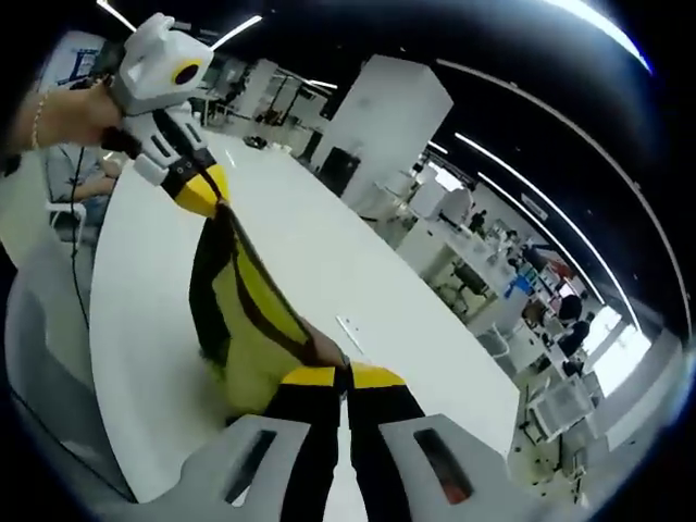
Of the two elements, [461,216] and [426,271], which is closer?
[426,271]

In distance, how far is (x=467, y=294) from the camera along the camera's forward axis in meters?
2.983

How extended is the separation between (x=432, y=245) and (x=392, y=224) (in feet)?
4.620

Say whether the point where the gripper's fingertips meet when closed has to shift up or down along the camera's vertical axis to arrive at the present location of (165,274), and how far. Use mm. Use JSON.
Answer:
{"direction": "up", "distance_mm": 25}

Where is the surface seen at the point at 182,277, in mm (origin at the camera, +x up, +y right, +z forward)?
(-38, -359, 419)

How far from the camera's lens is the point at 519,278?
5.906 feet

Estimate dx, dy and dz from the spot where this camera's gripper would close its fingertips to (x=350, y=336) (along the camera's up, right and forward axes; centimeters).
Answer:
(-13.5, 0.5, 43.0)

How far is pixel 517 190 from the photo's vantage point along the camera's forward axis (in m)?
4.455

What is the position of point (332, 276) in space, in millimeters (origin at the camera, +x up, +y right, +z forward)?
(-49, -38, 719)

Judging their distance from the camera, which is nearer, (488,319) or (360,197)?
(488,319)

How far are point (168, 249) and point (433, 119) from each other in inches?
142.46

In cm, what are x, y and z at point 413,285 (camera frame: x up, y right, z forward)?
(-10.7, 30.3, 97.3)

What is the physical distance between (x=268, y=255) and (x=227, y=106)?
5.617 m

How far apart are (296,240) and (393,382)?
72.4 cm

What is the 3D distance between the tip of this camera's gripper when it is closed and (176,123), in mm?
245

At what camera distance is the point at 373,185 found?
3038 mm

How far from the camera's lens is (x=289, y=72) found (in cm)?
414.6

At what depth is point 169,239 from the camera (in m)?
0.469

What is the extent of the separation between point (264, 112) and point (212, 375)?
6.162 metres

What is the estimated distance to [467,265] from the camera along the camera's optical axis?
285.0 cm

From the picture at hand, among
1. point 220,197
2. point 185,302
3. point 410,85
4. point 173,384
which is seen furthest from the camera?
point 410,85

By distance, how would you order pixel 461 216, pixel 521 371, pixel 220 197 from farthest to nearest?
pixel 461 216
pixel 521 371
pixel 220 197

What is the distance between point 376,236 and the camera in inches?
47.12

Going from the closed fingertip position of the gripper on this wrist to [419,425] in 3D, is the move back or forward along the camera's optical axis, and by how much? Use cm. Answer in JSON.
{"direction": "back", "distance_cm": 7.3}

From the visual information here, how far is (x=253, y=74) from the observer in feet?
12.491

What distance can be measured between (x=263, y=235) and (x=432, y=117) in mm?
3293

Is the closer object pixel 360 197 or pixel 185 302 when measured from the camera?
pixel 185 302
